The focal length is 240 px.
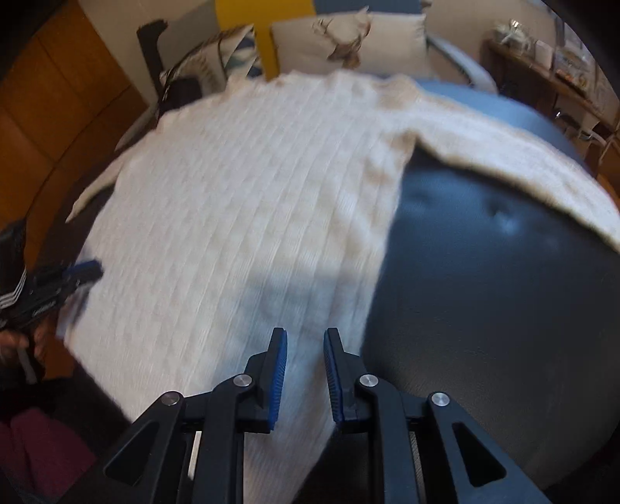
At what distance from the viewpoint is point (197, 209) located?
0.747 feet

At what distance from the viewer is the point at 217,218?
8.41 inches

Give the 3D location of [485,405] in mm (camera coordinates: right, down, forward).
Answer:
(120, 89, 105)

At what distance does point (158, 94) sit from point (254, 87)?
103.8cm

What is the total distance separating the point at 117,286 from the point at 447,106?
1.538 feet

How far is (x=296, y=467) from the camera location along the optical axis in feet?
0.382

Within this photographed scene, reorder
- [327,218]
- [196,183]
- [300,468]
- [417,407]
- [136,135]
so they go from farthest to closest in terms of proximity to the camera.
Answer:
1. [136,135]
2. [196,183]
3. [327,218]
4. [300,468]
5. [417,407]

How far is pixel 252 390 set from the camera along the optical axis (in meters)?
0.070

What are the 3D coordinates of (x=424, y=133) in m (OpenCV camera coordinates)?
(0.127, -0.146, 0.200)

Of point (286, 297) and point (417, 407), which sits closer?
point (417, 407)

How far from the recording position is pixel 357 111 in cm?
24.2

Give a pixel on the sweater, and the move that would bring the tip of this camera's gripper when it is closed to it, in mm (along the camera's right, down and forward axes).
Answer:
[252, 213], offset (-48, -87, 75)

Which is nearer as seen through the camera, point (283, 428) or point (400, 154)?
point (283, 428)

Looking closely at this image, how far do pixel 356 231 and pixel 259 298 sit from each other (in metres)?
0.086

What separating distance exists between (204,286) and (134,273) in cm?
11.2

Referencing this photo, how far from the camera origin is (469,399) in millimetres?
111

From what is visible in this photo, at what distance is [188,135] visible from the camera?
324 millimetres

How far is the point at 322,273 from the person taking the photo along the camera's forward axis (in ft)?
0.542
